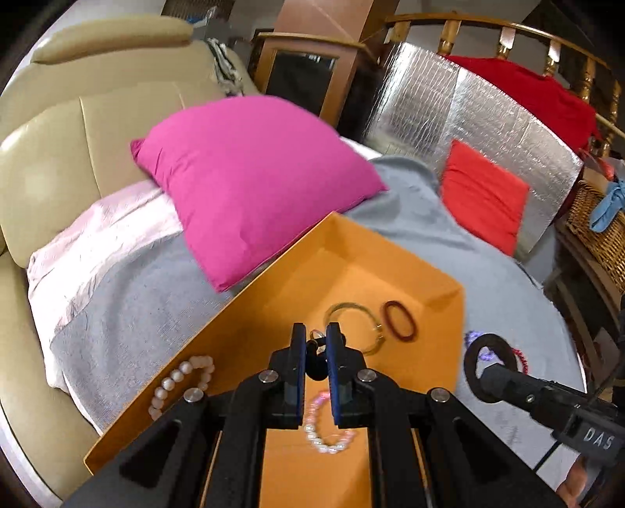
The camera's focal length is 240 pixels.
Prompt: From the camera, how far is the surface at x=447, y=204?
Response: 73.7 cm

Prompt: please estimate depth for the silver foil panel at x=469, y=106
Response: 65.2 cm

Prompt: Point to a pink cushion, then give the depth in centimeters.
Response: x=250, y=180, 26.1 cm

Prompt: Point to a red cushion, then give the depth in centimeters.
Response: x=484, y=195, 71.3 cm

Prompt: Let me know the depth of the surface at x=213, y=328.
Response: 16.6 cm

